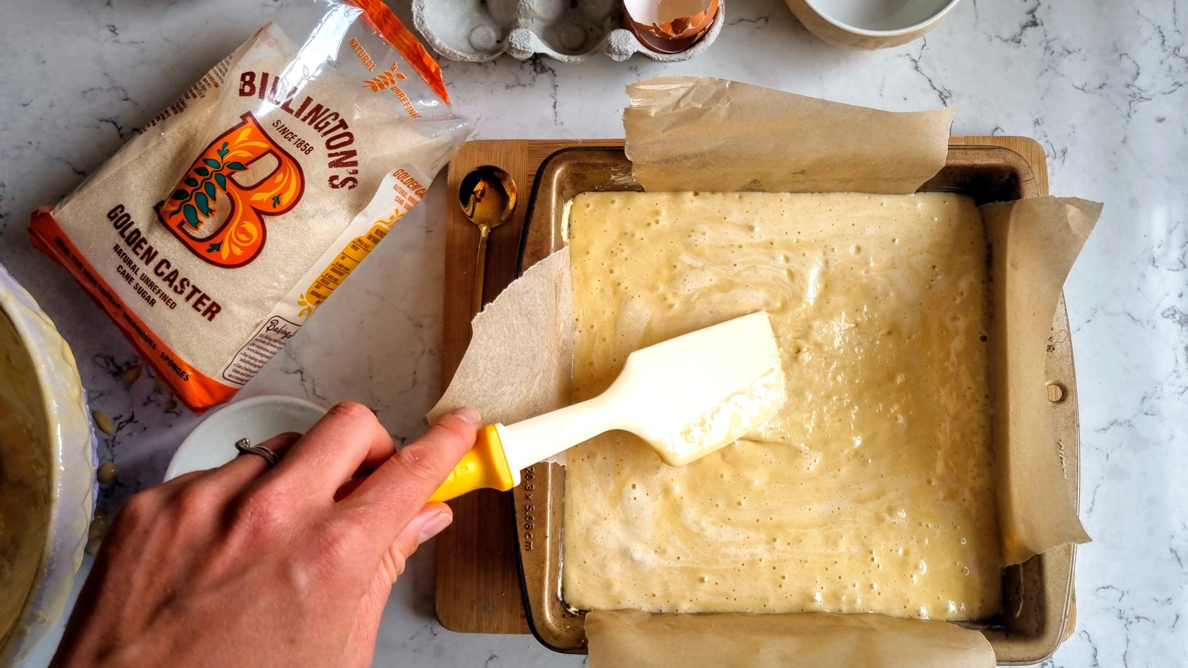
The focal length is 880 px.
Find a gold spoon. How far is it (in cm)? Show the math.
Pixel: (486, 211)
Edges: (477, 312), (490, 165)
Apparent span = sqrt((490 - 477)^2 + (312 - 165)^2) = 148 px
Actual span ≈ 7.1 cm
Depth = focal length * actual span / apparent span = 880 * 7.1 / 148 = 42.2 cm
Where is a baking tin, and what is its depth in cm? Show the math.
Pixel: (545, 483)
Edges: (517, 274), (1078, 473)
Apparent span = sqrt((1078 - 517)^2 + (473 - 274)^2) = 595 px
Actual span ≈ 26.0 cm
Depth = focal length * actual span / apparent span = 880 * 26.0 / 595 = 38.5 cm
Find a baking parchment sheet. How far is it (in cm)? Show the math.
Pixel: (804, 162)
Edges: (643, 81), (990, 661)
Apparent span = sqrt((990 - 643)^2 + (661 - 81)^2) = 676 px
Actual span ≈ 29.5 cm
Depth = focal length * actual span / apparent span = 880 * 29.5 / 676 = 38.4 cm
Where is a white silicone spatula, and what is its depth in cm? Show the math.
Pixel: (646, 406)
Edges: (433, 498), (777, 360)
Apparent span = sqrt((777 - 433)^2 + (498 - 360)^2) = 371 px
Actual span ≈ 16.2 cm
Depth = focal length * actual span / apparent span = 880 * 16.2 / 371 = 38.4 cm
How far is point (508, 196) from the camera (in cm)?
42.5
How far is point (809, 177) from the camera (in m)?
0.406
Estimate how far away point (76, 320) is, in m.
0.432
